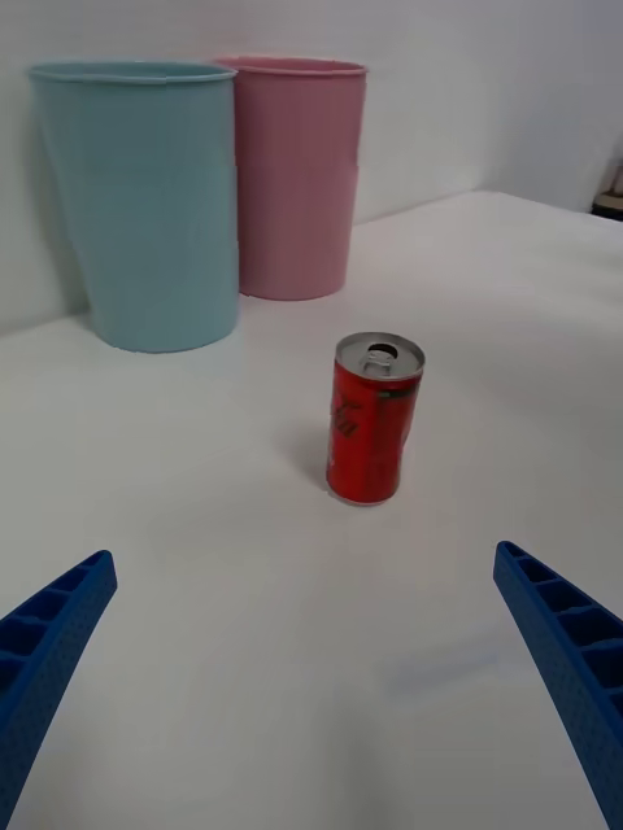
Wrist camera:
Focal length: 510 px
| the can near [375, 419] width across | 1.9 in. |
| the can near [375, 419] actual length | 4.4 in. |
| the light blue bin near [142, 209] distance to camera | 15.9 in. |
